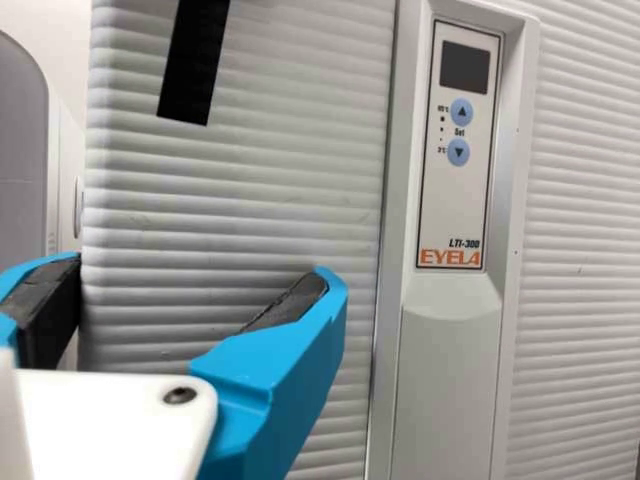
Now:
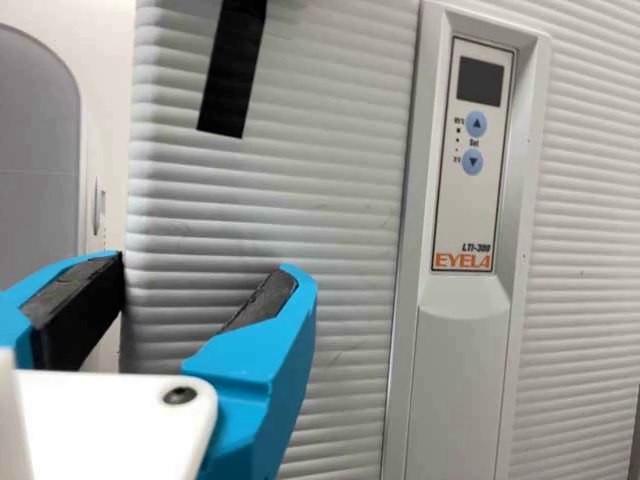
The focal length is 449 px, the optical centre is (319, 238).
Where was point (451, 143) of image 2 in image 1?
[435, 132]
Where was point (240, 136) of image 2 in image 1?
[205, 124]
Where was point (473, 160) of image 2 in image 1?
[459, 150]
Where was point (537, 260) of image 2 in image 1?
[530, 256]
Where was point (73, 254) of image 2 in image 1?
[39, 257]
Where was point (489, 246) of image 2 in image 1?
[478, 242]
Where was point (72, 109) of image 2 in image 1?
[39, 103]
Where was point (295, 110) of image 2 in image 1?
[264, 96]
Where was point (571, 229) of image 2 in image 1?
[566, 224]
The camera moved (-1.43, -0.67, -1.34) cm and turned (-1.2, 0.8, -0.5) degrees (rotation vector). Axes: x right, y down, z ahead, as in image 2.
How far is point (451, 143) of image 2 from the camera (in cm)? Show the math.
Match in image 1: (435, 132)
Lens distortion: small
Without the rotation = (435, 132) rotated by (1.2, -0.8, 0.5) degrees = (430, 123)
Parallax in x = 430 - 451 = -21 px
Pixels from centre = 430 - 319 = 111 px
Depth = (focal length · move right - pixels from centre · move ahead) / parallax = (449 · (-1.43) - 111 · (-1.34)) / (-21) = (-642.07 - (-148.74)) / (-21) = -493.33 / (-21) = 23.5 cm
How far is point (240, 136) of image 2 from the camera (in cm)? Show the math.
Match in image 1: (205, 124)
Lens distortion: small
Without the rotation = (205, 124) rotated by (1.2, -0.8, 0.5) degrees = (199, 112)
Parallax in x = 199 - 240 = -41 px
Pixels from centre = 199 - 319 = -120 px
Depth = (focal length · move right - pixels from centre · move ahead) / parallax = (449 · (-1.43) - (-120) · (-1.34)) / (-41) = (-642.07 - 160.8) / (-41) = -802.87 / (-41) = 19.6 cm
